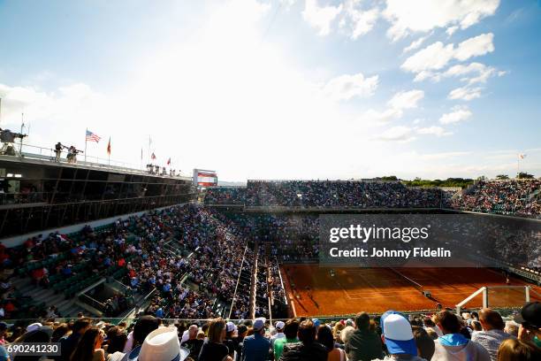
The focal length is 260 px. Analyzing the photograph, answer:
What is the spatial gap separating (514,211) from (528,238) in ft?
14.9

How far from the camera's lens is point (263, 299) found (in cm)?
2158

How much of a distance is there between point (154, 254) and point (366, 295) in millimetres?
21494

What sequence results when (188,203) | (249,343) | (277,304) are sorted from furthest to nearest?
(188,203), (277,304), (249,343)

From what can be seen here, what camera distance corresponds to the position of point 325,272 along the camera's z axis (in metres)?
33.3

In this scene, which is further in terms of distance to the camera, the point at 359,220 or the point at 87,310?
the point at 359,220

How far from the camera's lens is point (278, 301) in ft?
71.0

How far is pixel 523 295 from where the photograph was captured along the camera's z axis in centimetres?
2606

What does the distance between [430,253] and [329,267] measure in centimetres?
1749

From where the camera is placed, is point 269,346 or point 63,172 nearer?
point 269,346

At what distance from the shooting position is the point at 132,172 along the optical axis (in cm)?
2288

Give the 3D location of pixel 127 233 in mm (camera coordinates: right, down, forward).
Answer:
(-10505, 3870, 19000)

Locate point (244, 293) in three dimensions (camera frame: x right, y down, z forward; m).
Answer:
(-2.14, 9.27, 21.23)

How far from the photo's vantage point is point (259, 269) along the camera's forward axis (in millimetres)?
29250

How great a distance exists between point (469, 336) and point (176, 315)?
42.1ft

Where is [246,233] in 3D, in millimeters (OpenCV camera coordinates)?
(-3725, 8059, 39562)

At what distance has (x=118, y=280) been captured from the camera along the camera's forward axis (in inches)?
550

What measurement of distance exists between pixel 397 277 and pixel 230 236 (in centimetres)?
2161

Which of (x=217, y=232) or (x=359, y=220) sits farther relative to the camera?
(x=359, y=220)

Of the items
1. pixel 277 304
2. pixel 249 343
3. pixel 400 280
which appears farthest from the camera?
pixel 400 280

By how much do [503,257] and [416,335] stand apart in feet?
145

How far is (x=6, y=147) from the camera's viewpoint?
12273mm

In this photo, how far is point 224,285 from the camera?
20.1 m
